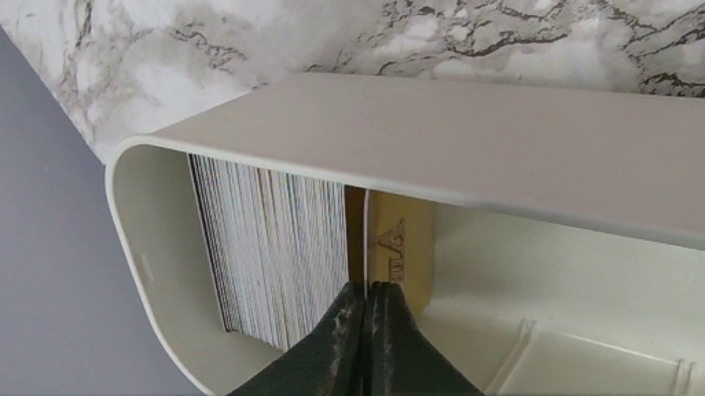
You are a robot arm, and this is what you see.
**how far is the hand from the stacked credit cards seen at (268, 241) at the finger tips**
5.6 cm

**Where does the white tray seen at (639, 171) sit, left or right, with respect to the gripper?**
Right

